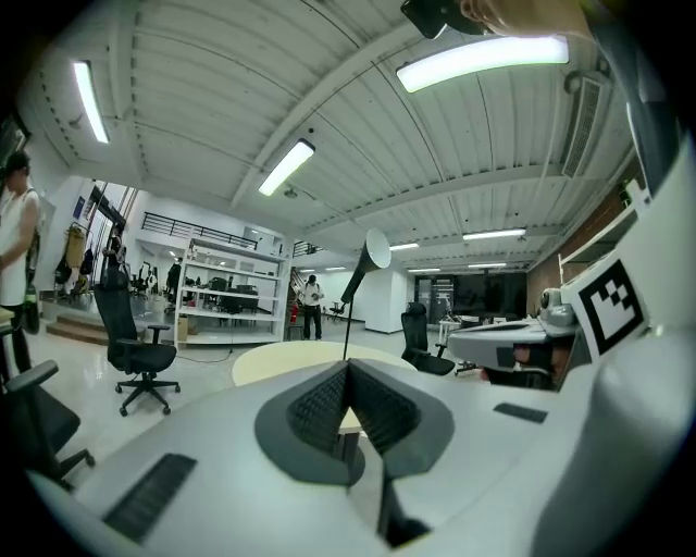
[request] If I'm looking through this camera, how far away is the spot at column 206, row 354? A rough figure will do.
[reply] 2.0 metres.
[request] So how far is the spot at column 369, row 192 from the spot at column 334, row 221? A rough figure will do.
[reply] 1.2 metres.
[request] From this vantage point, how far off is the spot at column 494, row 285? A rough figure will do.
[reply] 2.2 metres.
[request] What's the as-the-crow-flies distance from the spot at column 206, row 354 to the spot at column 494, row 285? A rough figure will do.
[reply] 4.9 metres.
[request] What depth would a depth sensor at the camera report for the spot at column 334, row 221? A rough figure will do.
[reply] 3.6 metres.
